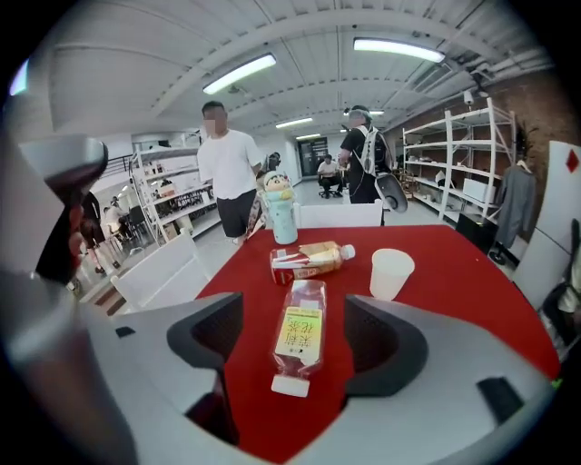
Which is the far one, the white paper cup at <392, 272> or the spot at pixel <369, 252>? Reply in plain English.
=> Seen from the camera, of the white paper cup at <392, 272> and the spot at pixel <369, 252> the further one is the spot at pixel <369, 252>.
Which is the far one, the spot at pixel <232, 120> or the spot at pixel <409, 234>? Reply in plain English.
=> Seen from the camera, of the spot at pixel <232, 120> and the spot at pixel <409, 234> the further one is the spot at pixel <232, 120>.
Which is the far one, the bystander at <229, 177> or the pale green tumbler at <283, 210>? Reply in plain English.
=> Seen from the camera, of the bystander at <229, 177> and the pale green tumbler at <283, 210> the further one is the bystander.
